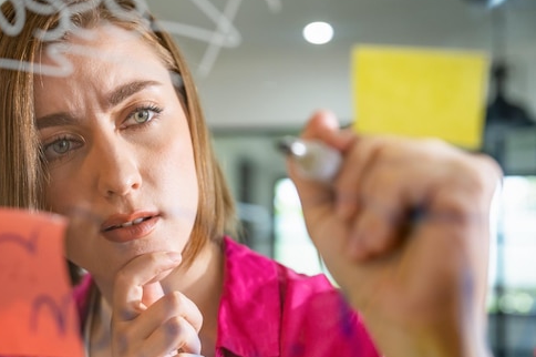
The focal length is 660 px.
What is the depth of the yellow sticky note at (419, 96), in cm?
45.4
